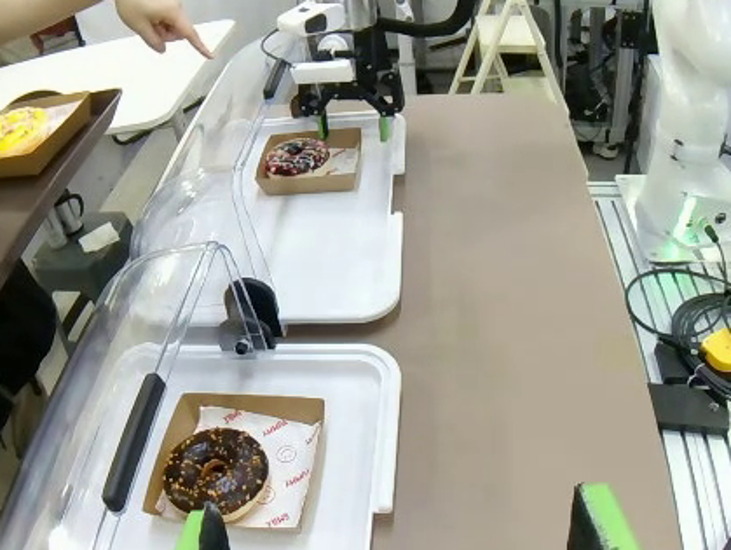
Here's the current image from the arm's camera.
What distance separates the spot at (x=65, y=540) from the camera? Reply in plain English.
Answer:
The spot at (x=65, y=540) sits about 42 centimeters away.
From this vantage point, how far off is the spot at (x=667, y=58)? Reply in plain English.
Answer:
It's 83 centimeters away.
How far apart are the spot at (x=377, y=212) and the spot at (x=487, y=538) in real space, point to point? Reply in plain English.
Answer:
About 45 centimeters.
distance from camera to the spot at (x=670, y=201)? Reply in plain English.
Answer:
The depth is 91 centimeters.
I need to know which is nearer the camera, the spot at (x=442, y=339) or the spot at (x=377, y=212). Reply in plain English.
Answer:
The spot at (x=442, y=339), I think.
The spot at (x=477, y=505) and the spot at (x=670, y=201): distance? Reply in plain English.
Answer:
Around 64 centimeters.
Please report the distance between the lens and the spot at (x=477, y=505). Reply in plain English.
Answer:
It's roughly 50 centimeters from the lens.
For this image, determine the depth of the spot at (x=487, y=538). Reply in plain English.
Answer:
The spot at (x=487, y=538) sits about 48 centimeters away.
